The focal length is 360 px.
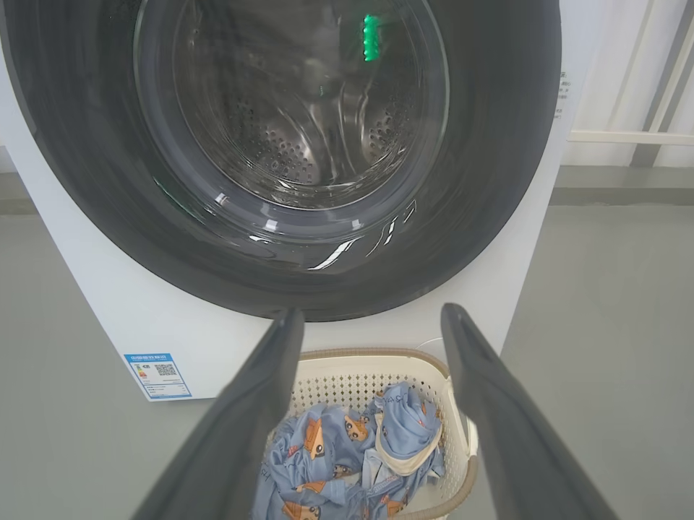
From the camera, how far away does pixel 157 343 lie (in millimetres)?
508

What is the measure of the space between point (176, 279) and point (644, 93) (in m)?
1.512

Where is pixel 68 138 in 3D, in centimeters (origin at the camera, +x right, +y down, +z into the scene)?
(-24.5, -10.7, 32.5)

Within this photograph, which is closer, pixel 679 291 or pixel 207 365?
pixel 207 365

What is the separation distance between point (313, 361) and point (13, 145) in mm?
407

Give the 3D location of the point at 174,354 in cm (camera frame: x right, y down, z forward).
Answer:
(-24.1, 13.2, 52.2)

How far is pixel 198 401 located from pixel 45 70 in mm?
489

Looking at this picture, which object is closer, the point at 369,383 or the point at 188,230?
the point at 188,230

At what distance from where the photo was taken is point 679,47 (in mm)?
1002

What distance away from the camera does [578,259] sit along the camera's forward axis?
2.870 feet

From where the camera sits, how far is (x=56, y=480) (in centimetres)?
50.4

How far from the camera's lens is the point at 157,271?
1.343ft

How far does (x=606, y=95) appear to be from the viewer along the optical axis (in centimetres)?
110.7

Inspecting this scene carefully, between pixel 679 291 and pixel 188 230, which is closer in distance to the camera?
pixel 188 230

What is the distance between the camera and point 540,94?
0.293 meters

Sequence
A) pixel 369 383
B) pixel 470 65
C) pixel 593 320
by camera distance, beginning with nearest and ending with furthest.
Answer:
pixel 470 65, pixel 369 383, pixel 593 320

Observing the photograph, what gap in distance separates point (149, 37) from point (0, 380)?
672mm

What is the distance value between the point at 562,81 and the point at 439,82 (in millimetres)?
124

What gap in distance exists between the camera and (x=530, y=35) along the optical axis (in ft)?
0.890

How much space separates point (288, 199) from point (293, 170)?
4.3 centimetres

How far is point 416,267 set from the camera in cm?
40.2

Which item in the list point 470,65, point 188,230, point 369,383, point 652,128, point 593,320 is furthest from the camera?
point 652,128

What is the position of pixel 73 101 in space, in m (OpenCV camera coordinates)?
(-0.238, -0.138, 0.319)
